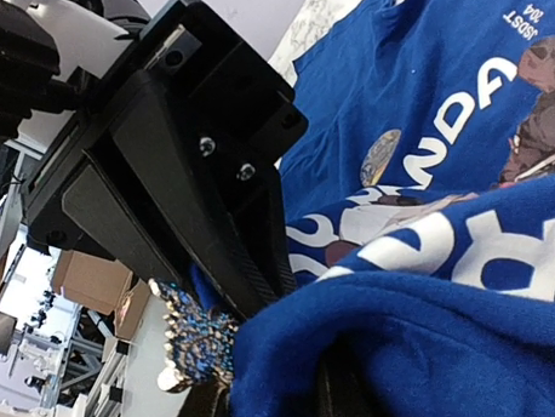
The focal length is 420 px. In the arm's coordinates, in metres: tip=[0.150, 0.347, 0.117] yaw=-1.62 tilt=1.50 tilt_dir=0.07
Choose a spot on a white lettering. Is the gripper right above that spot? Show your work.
White lettering: pixel (491, 244)
Spot straight below the gripper: (487, 404)
Error right in the image: about 0.055 m
Error up in the image: about 0.008 m
Image right, in the arm's axes = (cos(yaw), sin(yaw)) = (cos(-1.62), sin(-1.62)) = (-0.049, -0.999)
Image up, in the arm's axes = (-sin(yaw), cos(yaw)) = (0.999, -0.049)
Move = error right * image right + error up * image up = 0.055 * (-0.049, -0.999) + 0.008 * (0.999, -0.049) = (0.005, -0.055) m
Target = tip + move = (0.150, 0.347) + (0.005, -0.055) = (0.155, 0.292) m
Distance to move = sqrt(0.005^2 + (-0.055)^2) = 0.055 m
Lined up (within 0.02 m)? 0.055 >= 0.02, so no
